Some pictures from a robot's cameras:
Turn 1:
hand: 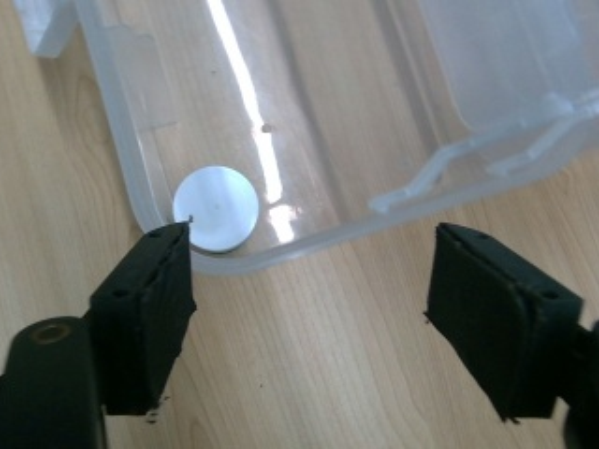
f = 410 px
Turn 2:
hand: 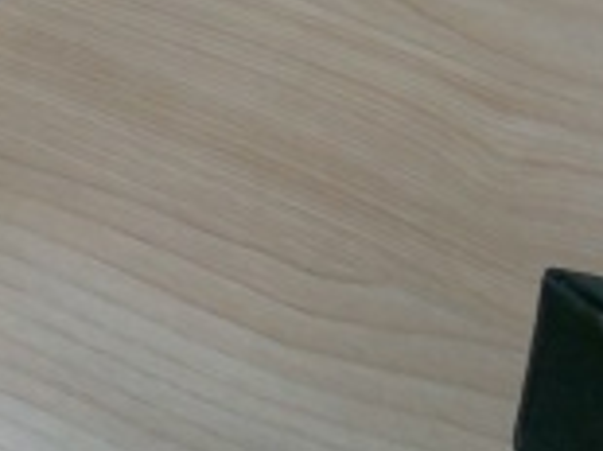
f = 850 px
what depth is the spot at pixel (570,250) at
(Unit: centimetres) 20.0cm.
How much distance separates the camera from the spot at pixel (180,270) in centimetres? 18.3cm.
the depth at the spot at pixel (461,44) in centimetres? 23.7cm.
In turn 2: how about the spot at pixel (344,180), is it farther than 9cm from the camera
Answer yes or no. Yes.
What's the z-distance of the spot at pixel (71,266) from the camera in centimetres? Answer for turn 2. 18.0cm.
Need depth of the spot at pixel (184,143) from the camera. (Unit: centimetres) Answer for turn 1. 24.4cm.
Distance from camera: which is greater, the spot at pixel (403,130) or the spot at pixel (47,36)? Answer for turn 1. The spot at pixel (403,130).
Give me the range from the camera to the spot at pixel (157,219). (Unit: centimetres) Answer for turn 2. 19.1cm.
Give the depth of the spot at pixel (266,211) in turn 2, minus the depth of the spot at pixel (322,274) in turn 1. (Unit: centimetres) -5.5cm.
